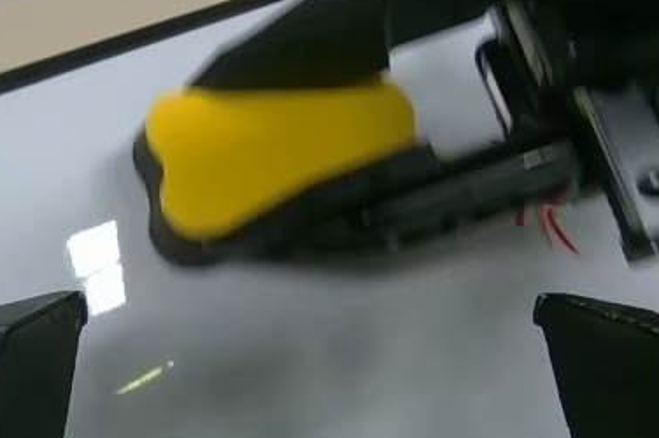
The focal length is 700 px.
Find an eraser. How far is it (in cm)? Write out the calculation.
Location: (276, 149)
Edge pixels: (145, 187), (414, 126)
Apparent size = √((414 − 145)² + (187 − 126)²) = 276 px
True size ≈ 5.8 cm
Distance = focal length × true size ÷ apparent size = 700 × 5.8 ÷ 276 = 14.7 cm
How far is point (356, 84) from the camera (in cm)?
14.8
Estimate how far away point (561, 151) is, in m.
0.134
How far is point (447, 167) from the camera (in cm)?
13.5
